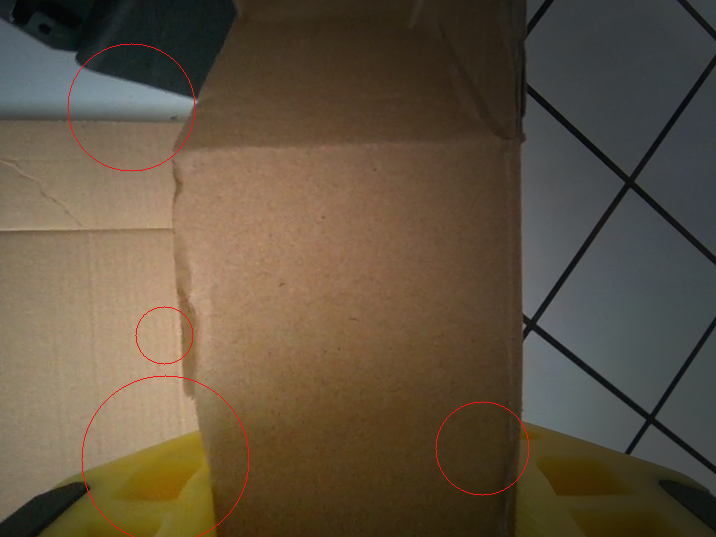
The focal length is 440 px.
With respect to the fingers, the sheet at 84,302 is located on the left.
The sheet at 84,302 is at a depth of 20.6 centimeters.
